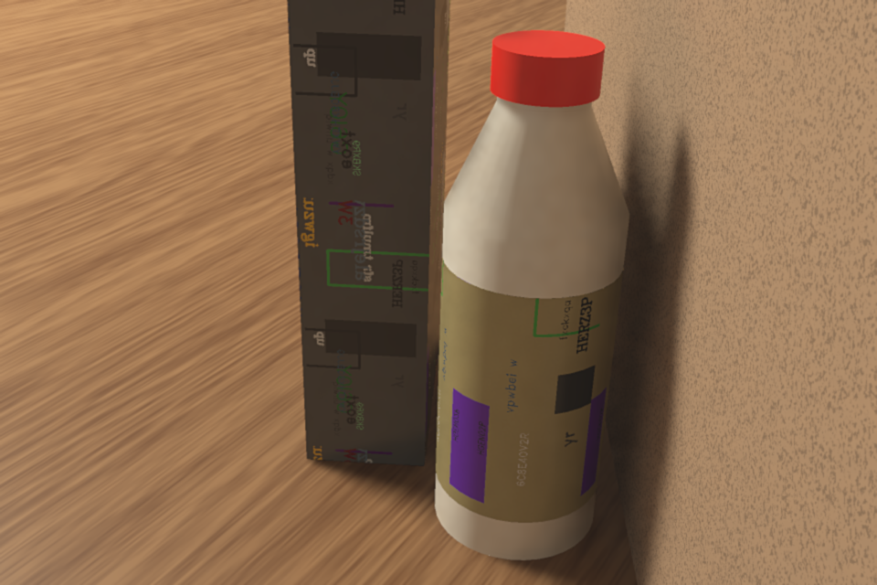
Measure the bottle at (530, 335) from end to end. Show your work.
Real span ≈ 16.1 cm
Edge pixels: (520, 560), (545, 30)
Apparent span = √((545 - 520)² + (560 - 30)²) = 531 px
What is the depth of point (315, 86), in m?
0.298
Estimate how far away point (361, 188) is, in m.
0.312
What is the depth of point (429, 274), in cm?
33.0
